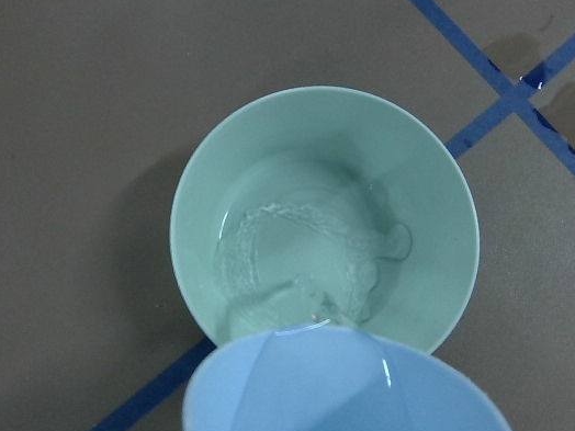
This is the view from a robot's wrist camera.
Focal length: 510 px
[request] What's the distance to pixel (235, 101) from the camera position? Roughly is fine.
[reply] 0.25 meters.
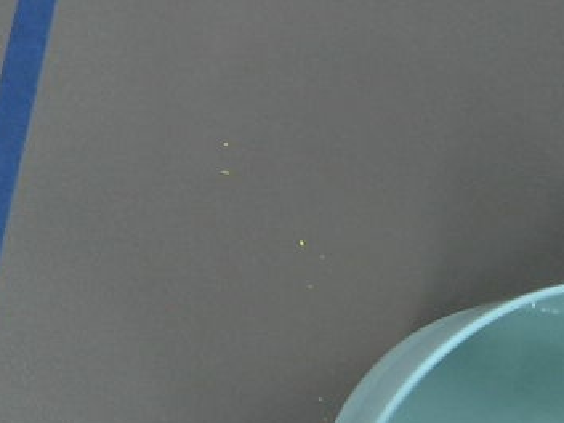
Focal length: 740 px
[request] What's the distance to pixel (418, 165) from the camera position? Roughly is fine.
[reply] 0.21 meters.
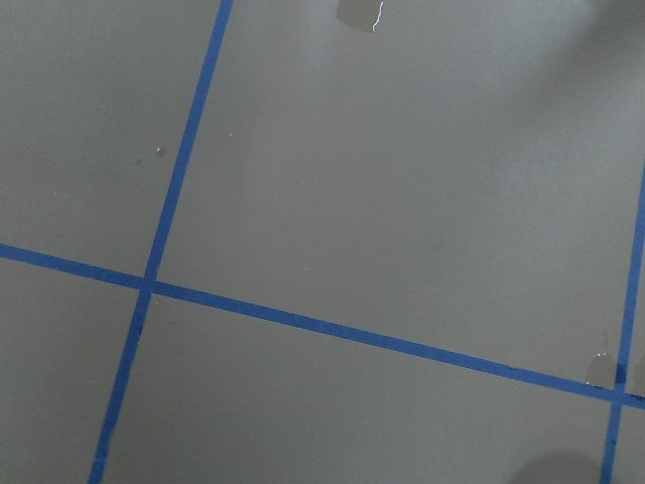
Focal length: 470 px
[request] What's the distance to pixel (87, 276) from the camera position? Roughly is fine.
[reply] 0.38 meters.
